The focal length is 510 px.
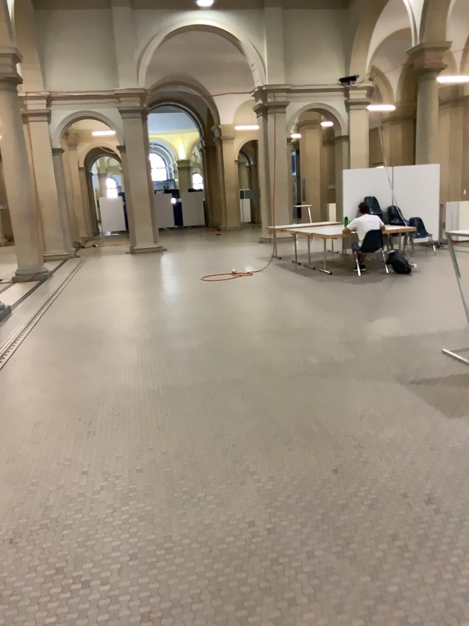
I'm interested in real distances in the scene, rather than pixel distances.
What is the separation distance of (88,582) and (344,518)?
3.82ft

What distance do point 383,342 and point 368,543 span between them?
9.69ft

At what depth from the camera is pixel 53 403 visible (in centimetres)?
407

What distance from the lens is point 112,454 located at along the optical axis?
3.16 meters

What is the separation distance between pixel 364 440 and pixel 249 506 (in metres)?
0.94

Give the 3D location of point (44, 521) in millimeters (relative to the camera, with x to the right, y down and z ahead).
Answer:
(-941, 1066, 2553)

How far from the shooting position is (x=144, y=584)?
6.84 ft

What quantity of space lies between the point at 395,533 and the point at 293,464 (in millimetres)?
752

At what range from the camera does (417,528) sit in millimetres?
2301

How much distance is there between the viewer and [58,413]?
386 cm

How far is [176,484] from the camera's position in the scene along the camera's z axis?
280 centimetres

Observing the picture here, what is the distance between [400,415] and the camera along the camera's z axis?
343 cm

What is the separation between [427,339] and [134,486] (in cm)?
328

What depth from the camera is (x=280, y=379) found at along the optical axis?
4.26m

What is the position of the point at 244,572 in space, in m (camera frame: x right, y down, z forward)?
(0.04, 1.10, 2.12)

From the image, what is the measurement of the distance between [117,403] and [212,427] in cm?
92

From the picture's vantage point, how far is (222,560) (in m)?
2.20

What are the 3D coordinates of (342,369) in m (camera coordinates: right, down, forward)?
(0.93, 0.54, 4.39)
